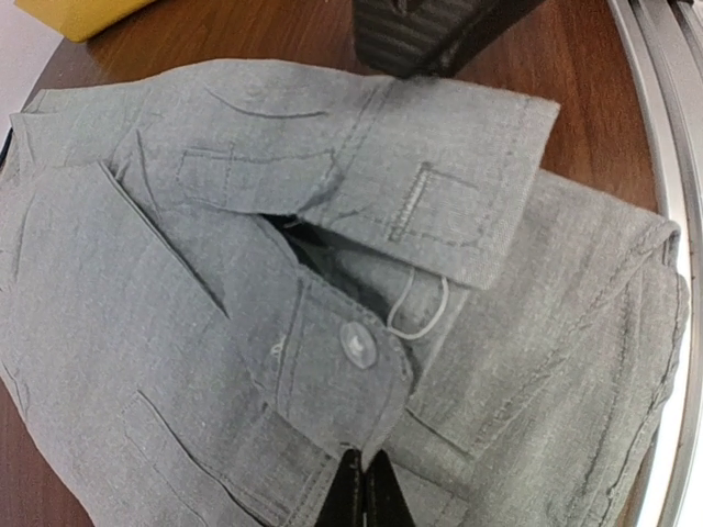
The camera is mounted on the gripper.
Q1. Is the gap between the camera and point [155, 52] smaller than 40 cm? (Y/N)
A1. Y.

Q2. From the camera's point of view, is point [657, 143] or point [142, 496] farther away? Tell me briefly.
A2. Farther: point [142, 496]

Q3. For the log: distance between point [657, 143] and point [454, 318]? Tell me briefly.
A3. Estimated: 11.8 cm.

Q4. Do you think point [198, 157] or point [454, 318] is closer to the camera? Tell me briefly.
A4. Point [454, 318].

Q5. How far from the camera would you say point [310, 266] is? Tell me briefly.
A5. I'd estimate 13.3 cm.

